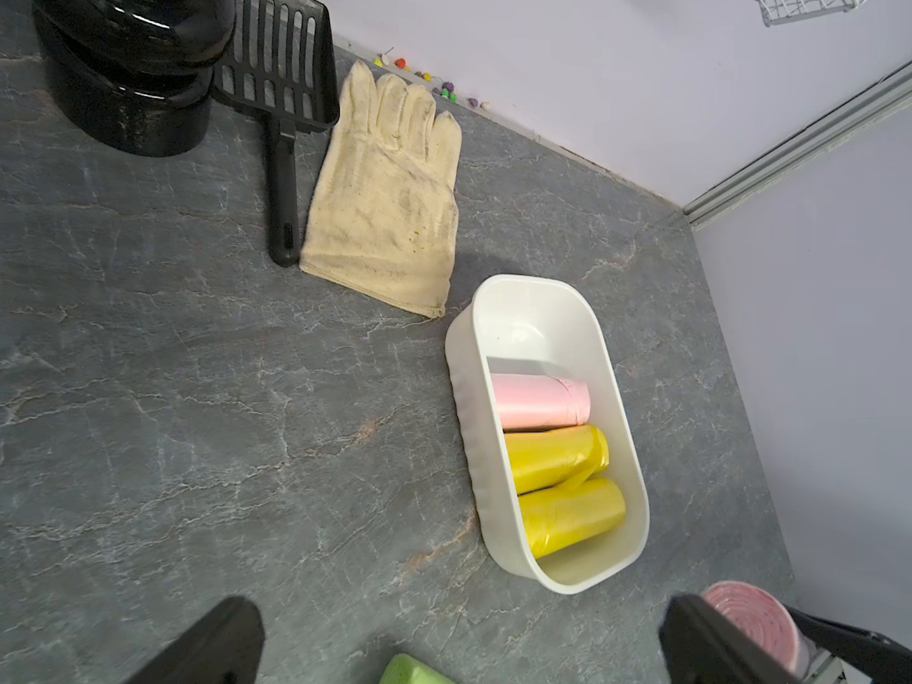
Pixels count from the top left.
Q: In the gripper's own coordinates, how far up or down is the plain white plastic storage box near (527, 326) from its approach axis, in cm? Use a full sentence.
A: In gripper coordinates, the vertical correction needed to align with the plain white plastic storage box near (527, 326) is 7.5 centimetres down.
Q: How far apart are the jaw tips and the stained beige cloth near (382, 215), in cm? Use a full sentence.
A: The distance separating the stained beige cloth from the fingertips is 35.6 centimetres.
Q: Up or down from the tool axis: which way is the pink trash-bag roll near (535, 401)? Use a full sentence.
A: To aim directly at the pink trash-bag roll near (535, 401), the end effector must shift, in its own frame, down.
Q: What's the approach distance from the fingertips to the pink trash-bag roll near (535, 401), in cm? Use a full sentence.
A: The fingertips would come level with the pink trash-bag roll near (535, 401) after a forward move of 26.5 centimetres.
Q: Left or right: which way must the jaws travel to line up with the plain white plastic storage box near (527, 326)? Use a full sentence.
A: Measured against the claw, the plain white plastic storage box lies right.
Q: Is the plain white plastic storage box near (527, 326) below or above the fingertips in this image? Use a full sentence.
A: In the image, the plain white plastic storage box near (527, 326) is above the fingertips.
